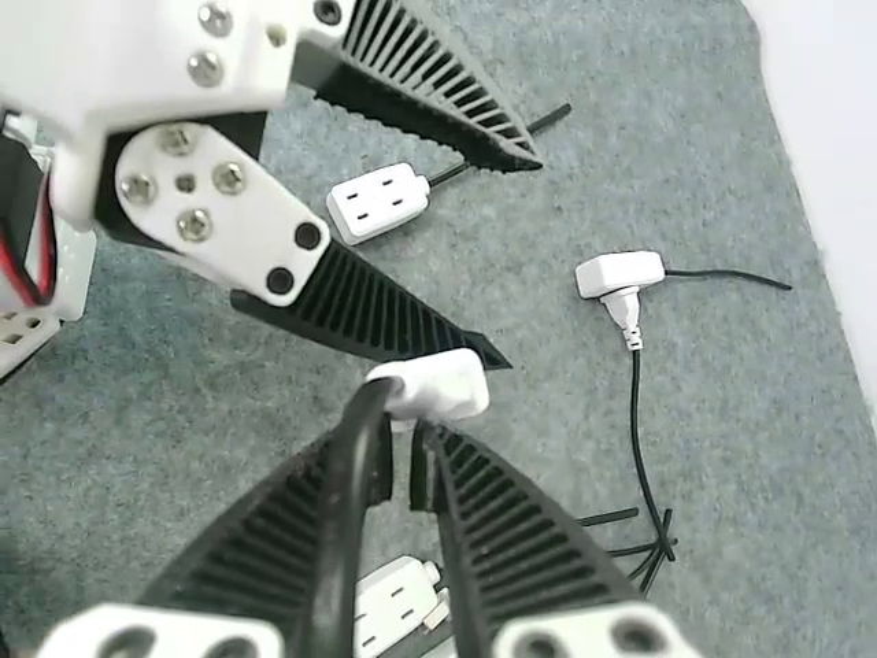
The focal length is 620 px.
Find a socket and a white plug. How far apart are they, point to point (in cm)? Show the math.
Socket: pixel (378, 200), depth: about 32.8 cm
White plug: pixel (436, 387), depth: about 11.9 cm
Gap across the image: about 8.8 cm
Depth gap = 32.8 - 11.9 = 20.9 cm
Total distance = sqrt(gap across the image^2 + depth gap^2) = sqrt(8.8^2 + 20.9^2) = 22.7 cm
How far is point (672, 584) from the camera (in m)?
0.38
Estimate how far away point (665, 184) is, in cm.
43.0
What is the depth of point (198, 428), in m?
0.29
